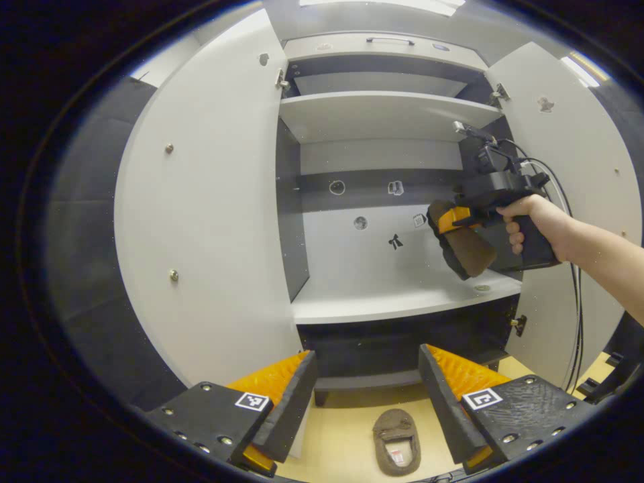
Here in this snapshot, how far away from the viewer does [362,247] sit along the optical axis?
56.6cm

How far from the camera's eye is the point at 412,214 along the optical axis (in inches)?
21.40

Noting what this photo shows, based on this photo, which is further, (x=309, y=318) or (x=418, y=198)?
(x=418, y=198)

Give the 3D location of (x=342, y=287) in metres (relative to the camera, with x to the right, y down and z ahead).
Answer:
(0.044, 0.119, 0.476)

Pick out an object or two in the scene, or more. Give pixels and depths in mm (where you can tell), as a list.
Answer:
- cabinet shelf (394,305): 341 mm
- floor (347,435)

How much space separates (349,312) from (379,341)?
0.251m

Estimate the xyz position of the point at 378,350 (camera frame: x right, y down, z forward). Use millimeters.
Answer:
(129, 313, 461)

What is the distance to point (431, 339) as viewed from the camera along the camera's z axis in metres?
0.452

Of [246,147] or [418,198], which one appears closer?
[246,147]

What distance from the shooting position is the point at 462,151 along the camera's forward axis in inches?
19.26

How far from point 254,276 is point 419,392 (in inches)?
19.63

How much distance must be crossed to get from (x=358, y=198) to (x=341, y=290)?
27.7 centimetres

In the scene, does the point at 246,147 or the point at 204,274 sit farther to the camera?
the point at 246,147

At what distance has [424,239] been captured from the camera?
1.798ft

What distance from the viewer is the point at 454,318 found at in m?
0.521

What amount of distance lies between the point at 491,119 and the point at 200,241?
0.606 m

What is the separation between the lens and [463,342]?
1.299 feet

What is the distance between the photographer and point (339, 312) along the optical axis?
346 millimetres
